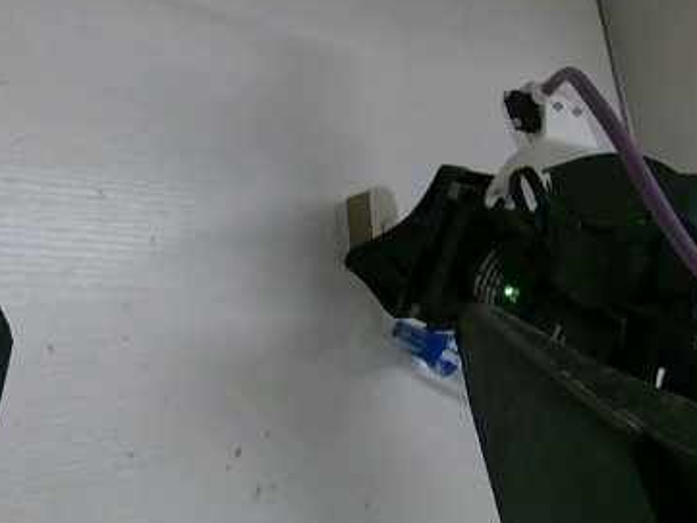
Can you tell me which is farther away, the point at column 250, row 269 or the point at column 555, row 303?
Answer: point at column 250, row 269
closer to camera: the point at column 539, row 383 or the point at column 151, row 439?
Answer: point at column 539, row 383
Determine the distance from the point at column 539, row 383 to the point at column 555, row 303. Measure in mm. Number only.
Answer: 307
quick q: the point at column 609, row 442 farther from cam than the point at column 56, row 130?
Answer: No
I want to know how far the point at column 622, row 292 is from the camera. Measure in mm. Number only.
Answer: 375
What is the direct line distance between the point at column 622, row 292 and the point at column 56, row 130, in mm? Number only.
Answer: 308
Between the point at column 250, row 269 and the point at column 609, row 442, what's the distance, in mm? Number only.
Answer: 402
